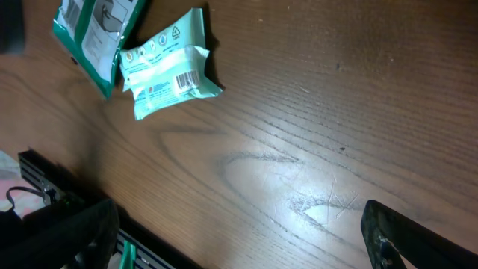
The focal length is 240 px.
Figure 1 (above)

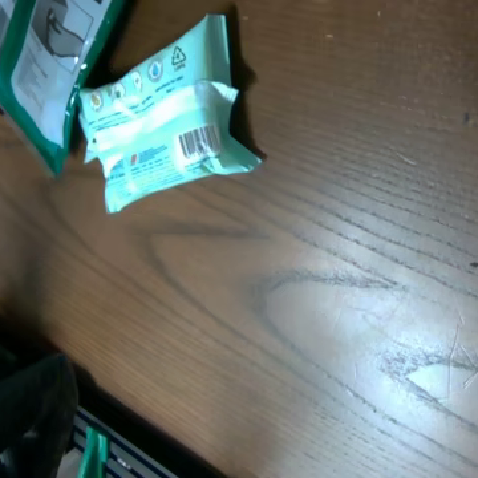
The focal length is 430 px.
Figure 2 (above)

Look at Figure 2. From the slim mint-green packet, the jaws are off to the right as seen in the photo.
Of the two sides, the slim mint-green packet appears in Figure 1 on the left.
